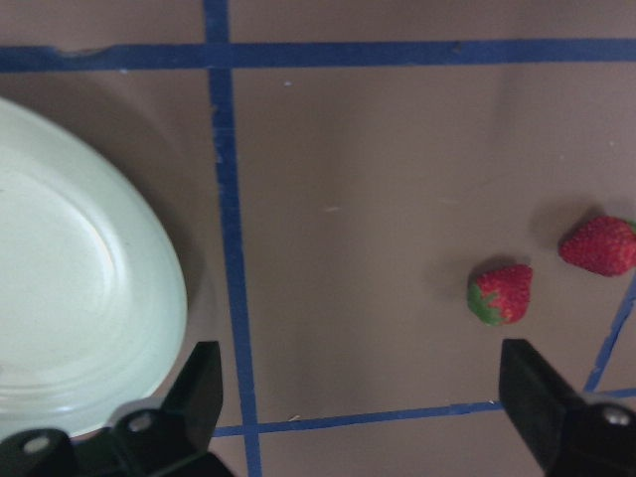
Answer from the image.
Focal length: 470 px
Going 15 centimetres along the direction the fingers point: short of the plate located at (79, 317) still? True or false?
False.
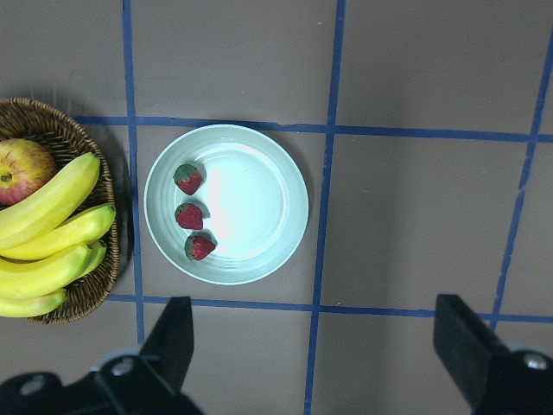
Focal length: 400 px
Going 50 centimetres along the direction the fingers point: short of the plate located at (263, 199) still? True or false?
False.
